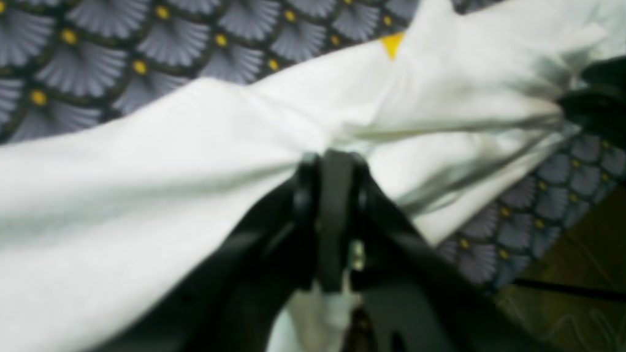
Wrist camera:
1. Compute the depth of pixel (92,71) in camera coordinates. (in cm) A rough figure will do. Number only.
15
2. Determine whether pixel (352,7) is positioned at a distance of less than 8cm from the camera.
No.
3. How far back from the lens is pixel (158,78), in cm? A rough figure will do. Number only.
16
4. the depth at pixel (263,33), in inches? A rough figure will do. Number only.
7
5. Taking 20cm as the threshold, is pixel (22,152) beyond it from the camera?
No.
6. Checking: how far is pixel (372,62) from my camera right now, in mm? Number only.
162
